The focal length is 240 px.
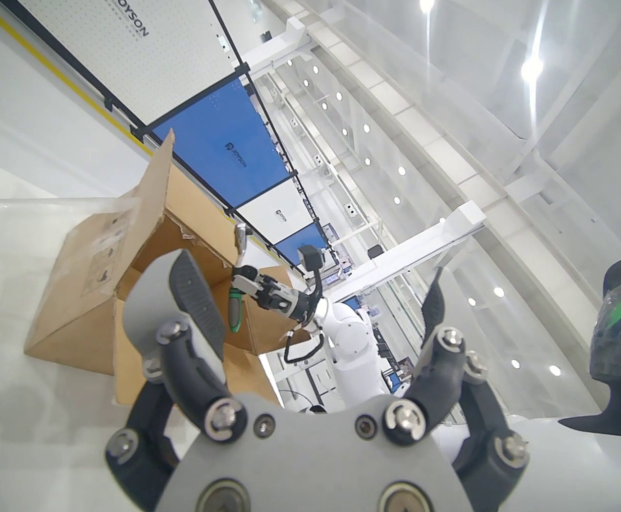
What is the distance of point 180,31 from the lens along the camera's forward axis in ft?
5.572

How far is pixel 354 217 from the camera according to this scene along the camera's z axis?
23.754 feet

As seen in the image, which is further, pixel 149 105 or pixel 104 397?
pixel 149 105

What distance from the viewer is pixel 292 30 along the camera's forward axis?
6615 millimetres

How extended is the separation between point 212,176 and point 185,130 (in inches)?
24.79

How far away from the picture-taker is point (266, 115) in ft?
8.404

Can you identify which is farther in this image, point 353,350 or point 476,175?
point 476,175

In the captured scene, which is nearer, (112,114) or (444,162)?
(112,114)

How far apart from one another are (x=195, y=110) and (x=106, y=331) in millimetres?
2563

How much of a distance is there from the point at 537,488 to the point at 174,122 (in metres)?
2.944

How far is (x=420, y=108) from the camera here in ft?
20.883

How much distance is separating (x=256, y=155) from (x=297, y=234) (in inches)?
78.55

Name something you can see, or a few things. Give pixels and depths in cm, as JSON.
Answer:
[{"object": "box", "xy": [83, 272], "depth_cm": 31.8}]

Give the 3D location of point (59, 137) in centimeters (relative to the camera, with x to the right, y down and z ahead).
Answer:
(-142.6, -66.9, 128.6)

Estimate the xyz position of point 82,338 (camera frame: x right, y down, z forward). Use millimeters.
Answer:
(-279, 101, 283)

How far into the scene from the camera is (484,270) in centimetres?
669.1

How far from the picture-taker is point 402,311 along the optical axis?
300.40 inches

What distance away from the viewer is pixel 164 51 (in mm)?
1760
